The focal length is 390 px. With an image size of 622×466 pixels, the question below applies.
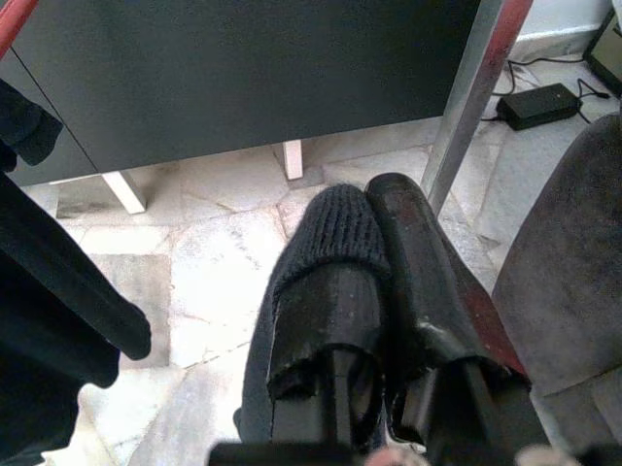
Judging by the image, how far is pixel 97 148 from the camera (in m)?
0.680

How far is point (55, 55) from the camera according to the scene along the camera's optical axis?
0.533 metres

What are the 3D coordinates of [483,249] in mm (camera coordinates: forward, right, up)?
(852, 364, -52)

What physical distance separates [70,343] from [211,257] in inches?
14.78

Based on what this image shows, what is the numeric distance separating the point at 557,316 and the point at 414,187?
0.537 meters

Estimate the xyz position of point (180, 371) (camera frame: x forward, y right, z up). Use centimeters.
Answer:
(73.7, -24.9, -27.2)

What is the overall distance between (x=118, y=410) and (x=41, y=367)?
10.13 inches

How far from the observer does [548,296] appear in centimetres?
52.5

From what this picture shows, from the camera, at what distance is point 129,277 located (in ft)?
2.798

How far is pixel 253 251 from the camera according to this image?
873 millimetres

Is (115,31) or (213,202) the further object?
(213,202)

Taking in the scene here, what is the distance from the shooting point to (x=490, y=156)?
3.279 ft

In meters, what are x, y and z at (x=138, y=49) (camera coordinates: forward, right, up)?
(0.549, -0.243, 0.244)

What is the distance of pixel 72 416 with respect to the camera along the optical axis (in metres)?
0.628

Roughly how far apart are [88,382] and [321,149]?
0.717m

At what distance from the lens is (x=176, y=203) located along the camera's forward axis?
0.958 metres

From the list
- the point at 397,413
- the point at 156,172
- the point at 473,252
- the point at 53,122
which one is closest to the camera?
the point at 397,413

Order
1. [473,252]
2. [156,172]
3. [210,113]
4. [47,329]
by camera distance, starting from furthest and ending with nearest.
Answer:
[156,172]
[473,252]
[210,113]
[47,329]

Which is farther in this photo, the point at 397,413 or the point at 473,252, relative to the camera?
the point at 473,252

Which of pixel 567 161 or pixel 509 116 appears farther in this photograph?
pixel 509 116

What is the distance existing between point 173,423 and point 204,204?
1.571ft

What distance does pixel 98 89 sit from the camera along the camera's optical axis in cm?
58.7

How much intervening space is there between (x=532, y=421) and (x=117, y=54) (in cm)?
63.3
